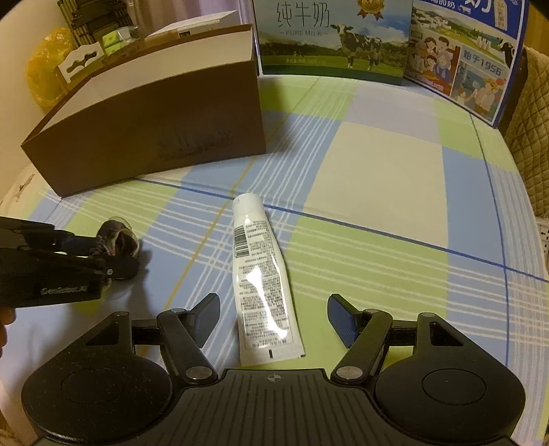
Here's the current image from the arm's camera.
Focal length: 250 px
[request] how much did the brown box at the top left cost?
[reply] i can't tell its price from the photo.
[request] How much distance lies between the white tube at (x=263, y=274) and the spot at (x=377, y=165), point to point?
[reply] 0.183m
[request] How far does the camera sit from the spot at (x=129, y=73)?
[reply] 0.363m
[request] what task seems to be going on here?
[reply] picking up or placing tabletop items
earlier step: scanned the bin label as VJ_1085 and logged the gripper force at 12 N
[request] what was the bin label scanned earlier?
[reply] the bin label was scanned as VJ_1085.
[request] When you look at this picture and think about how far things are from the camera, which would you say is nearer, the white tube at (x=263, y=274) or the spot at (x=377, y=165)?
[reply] the white tube
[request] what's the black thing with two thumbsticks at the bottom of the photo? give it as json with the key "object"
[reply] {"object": "game controller"}
